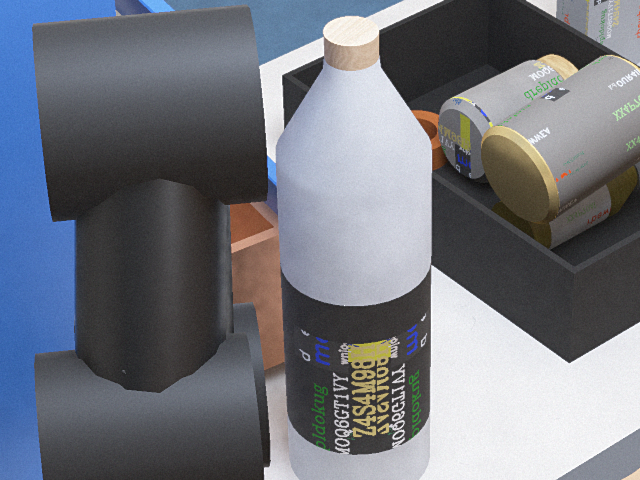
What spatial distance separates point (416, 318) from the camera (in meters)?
1.301

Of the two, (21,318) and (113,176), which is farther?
(21,318)

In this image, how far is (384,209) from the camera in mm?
1236

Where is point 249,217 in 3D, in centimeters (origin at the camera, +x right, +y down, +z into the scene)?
(-4.5, -1.4, 142.6)

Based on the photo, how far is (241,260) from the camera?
1.385m

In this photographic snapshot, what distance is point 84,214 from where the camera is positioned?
0.968 meters

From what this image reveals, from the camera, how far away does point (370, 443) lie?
1340 millimetres

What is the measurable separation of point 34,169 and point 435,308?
1.236ft

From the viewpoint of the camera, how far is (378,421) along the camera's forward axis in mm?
1330

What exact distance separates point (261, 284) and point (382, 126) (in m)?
0.214

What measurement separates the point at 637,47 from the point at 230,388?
0.845m

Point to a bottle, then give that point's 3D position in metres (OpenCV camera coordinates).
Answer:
(355, 269), at (0.020, 0.017, 1.258)

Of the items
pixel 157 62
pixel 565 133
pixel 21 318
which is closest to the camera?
pixel 157 62

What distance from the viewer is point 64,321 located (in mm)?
1302

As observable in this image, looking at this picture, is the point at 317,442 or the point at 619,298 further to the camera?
the point at 619,298

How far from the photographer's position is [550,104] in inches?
58.37

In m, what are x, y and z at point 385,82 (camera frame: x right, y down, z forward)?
(0.036, -0.086, 1.229)

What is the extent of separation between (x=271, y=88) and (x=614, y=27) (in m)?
0.265
